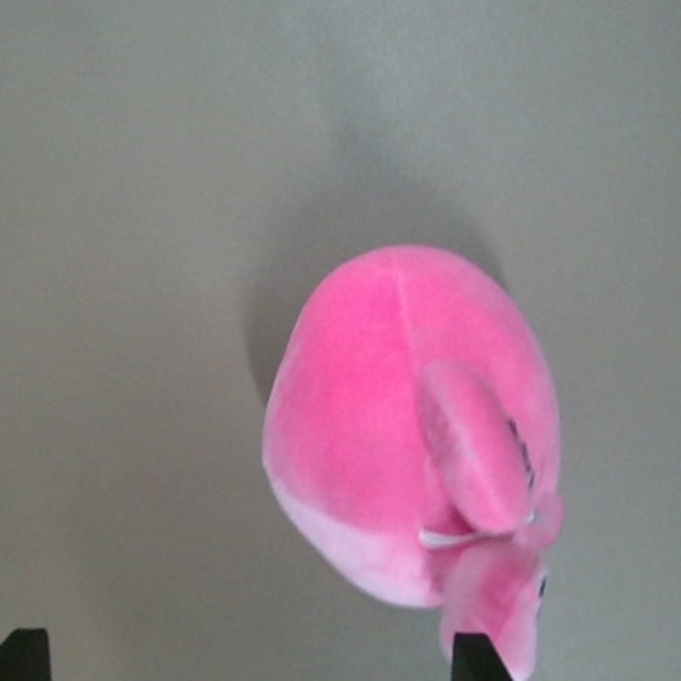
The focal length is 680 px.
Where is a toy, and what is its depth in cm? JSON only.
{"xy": [414, 419], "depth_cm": 25.4}
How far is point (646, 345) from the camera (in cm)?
37.0
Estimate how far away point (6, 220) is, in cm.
39.8
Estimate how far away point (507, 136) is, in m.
0.350
